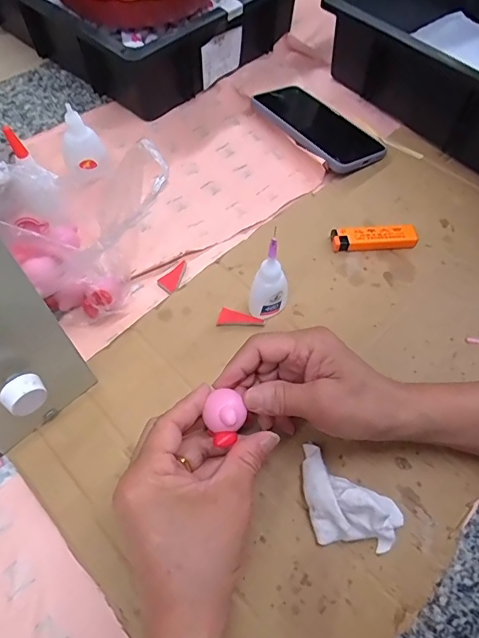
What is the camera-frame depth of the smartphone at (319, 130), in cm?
51.6
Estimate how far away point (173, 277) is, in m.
0.412
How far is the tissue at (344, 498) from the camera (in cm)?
29.8
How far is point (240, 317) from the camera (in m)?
0.385
